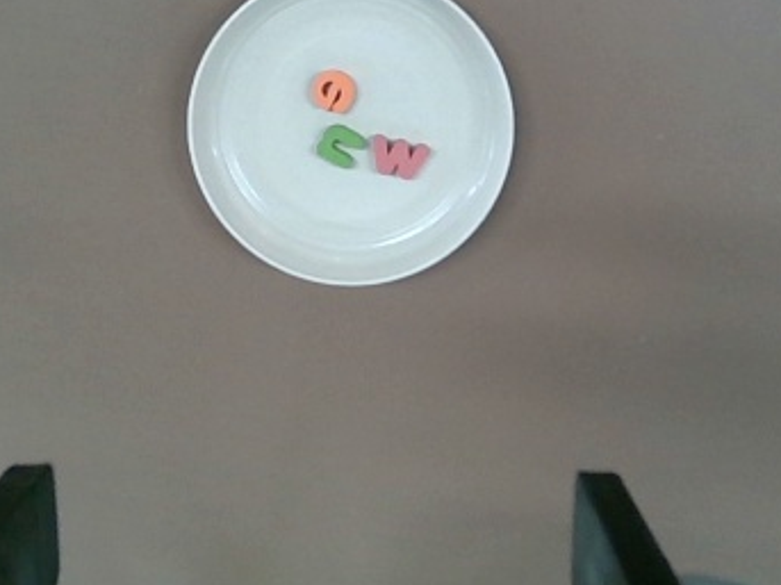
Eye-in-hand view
If the hand keeps moving straight where it points, how far until the fingertips are level with the beige plate at (265, 208)? A rough figure will do.
Answer: 406 mm.
Would the tool's pointing direction hit within 36 mm of the beige plate at (265, 208)? Reply YES or NO.
Answer: NO.
